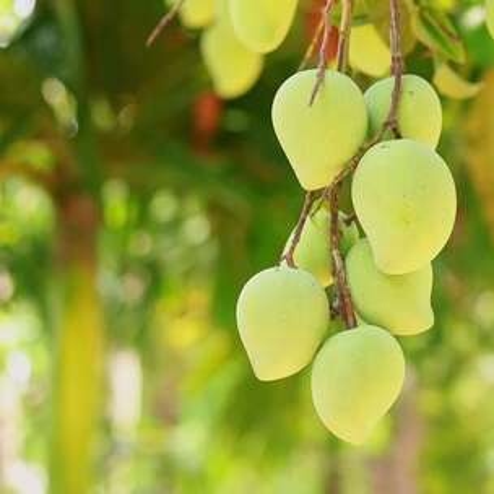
Input: Would the green mango at (403, 203) go between two walls 0.1 feet apart?
A) Yes B) No
Output: B)
Input: Please estimate the real-world length of the cluster of green mango at (371, 262), taking its longest visible dimension.
A) 0.9 feet B) 0.6 feet C) 1.3 feet D) 0.4 feet
Output: A)
Input: Depth to the green mango at (403, 203), please.
A) 2.2 feet B) 4.8 feet
Output: B)
